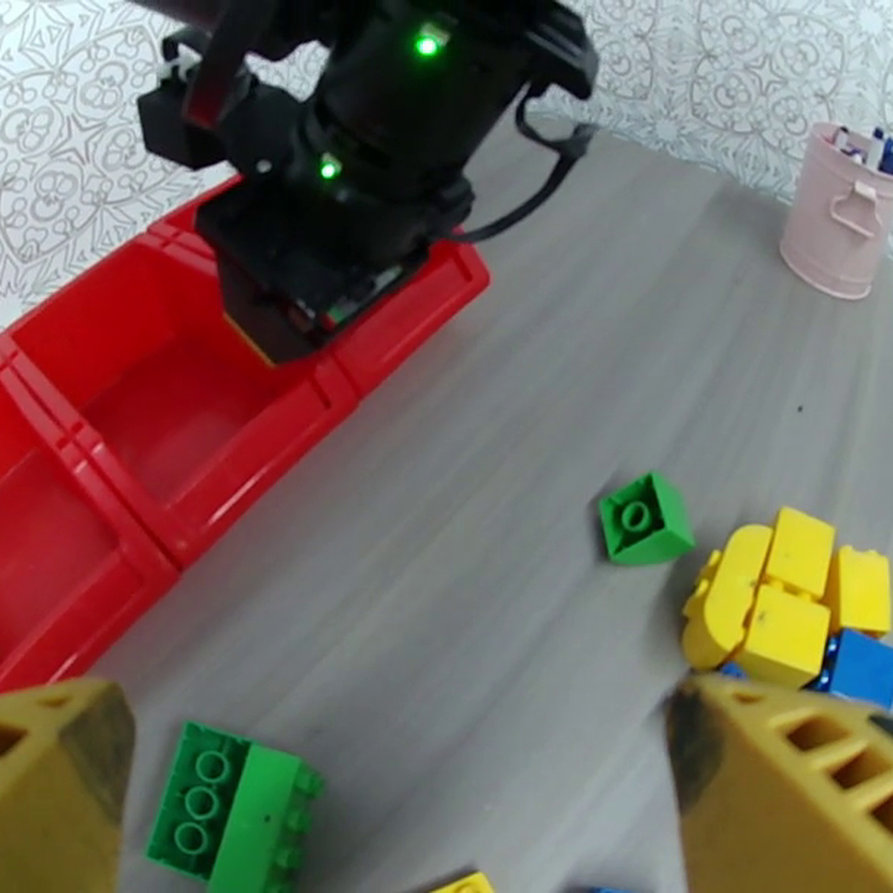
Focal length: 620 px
A box must be placed so both the green brick at <645, 516> and the yellow brick at <858, 597> are to its left in the image. Which one should it sit just beside, the green brick at <645, 516> or the yellow brick at <858, 597>?
The yellow brick.
Turn the image upside down: which of the pink cup at <845, 206> or the yellow brick at <858, 597> would now appear lower?
The pink cup.
If the image is revealed gradually from the bottom up, which of the yellow brick at <858, 597> or the pink cup at <845, 206> appears last?
The pink cup.
From the camera's view, is it untrue that the green brick at <645, 516> is not to the right of the yellow brick at <858, 597>?
No.
Sweeping your eyes across from the right edge, would the pink cup at <845, 206> be seen before or after the midpoint?
Before.
